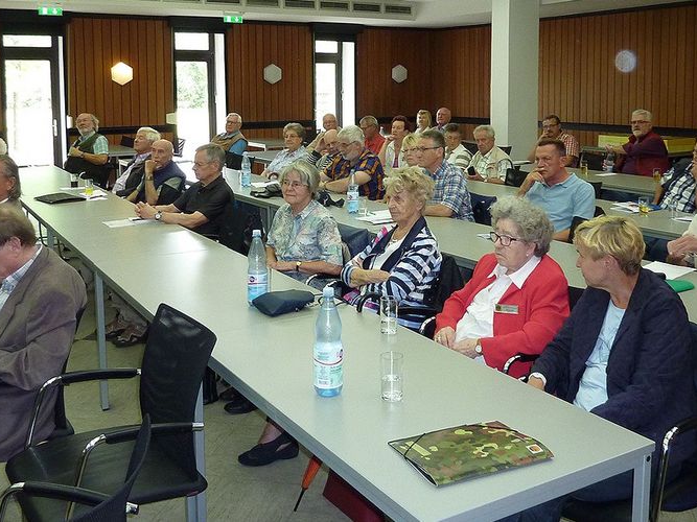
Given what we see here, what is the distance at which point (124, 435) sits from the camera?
8.93 feet

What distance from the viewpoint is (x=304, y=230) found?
507 centimetres

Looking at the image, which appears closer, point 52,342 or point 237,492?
point 52,342

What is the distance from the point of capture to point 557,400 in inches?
102

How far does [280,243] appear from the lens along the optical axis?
5187mm

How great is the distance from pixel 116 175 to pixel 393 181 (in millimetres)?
9040

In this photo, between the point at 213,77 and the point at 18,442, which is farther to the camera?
the point at 213,77

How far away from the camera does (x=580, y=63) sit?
15.1 meters

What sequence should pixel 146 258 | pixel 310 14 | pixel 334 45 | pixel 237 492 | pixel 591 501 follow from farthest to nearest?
1. pixel 334 45
2. pixel 310 14
3. pixel 146 258
4. pixel 237 492
5. pixel 591 501

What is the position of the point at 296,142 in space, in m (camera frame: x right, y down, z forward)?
(-0.62, -1.40, 9.81)

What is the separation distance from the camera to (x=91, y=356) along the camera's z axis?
5.81 metres

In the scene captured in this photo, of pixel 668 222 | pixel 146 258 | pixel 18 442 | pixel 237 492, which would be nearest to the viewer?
pixel 18 442

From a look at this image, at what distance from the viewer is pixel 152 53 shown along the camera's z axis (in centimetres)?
1539

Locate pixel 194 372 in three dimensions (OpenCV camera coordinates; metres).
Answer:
(-0.52, 0.37, 2.80)

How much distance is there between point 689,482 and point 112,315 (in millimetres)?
5068

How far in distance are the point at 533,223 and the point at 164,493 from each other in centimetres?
181

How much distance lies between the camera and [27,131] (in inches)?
580

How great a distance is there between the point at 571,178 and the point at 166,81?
11.3m

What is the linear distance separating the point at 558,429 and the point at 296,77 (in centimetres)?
1529

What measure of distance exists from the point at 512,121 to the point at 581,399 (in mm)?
8895

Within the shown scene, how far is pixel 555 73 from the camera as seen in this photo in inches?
614

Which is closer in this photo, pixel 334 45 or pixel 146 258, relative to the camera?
pixel 146 258

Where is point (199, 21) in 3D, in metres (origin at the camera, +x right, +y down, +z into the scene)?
(-2.80, -4.50, 15.60)
